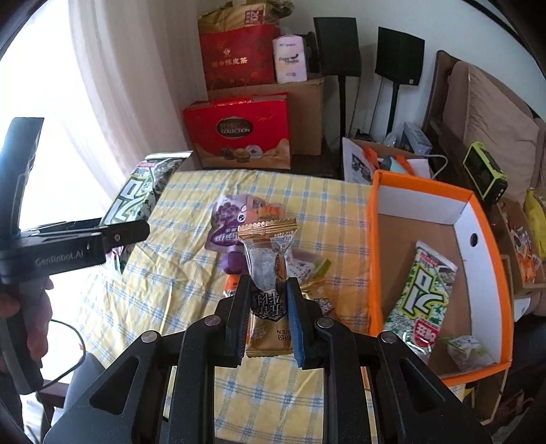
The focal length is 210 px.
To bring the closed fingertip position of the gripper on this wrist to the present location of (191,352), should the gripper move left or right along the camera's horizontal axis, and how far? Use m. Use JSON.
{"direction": "left", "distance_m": 0.026}

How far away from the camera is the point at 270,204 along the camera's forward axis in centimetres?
30.0

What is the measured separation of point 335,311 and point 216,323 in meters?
0.174

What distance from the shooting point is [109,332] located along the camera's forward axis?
0.208 meters

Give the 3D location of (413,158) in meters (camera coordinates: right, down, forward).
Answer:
(0.528, -0.248, 0.599)

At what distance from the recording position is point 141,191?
0.178 meters

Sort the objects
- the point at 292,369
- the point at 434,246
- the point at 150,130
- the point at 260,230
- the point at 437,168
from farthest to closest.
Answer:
the point at 437,168
the point at 150,130
the point at 434,246
the point at 292,369
the point at 260,230

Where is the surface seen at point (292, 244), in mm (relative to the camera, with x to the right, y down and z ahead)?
(33, 23, 272)

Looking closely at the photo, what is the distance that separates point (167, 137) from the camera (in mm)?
465

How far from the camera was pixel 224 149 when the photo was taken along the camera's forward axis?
64.2 centimetres

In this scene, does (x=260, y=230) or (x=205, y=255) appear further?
(x=205, y=255)

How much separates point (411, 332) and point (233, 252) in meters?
0.225

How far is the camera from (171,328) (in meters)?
0.211

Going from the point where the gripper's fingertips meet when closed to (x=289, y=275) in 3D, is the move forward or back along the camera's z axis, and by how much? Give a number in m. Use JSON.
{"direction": "forward", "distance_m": 0.092}

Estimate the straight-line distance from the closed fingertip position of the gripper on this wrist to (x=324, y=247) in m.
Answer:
0.153

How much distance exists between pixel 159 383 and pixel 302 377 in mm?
169

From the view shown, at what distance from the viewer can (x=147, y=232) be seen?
0.157m

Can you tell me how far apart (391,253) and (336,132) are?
81.0 centimetres

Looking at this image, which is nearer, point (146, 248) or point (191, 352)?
point (191, 352)

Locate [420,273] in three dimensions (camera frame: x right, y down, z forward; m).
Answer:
(0.185, 0.056, 0.201)

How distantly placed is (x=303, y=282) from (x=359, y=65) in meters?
0.692

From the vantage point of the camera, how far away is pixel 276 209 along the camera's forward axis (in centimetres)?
29.3

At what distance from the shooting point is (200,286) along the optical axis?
0.809 feet

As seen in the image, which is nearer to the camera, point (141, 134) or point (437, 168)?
point (141, 134)

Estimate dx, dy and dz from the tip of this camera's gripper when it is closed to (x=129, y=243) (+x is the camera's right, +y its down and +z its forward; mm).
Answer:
(-109, -24, 11)

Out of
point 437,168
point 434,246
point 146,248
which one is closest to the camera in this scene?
point 434,246

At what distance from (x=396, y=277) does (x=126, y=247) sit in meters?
0.289
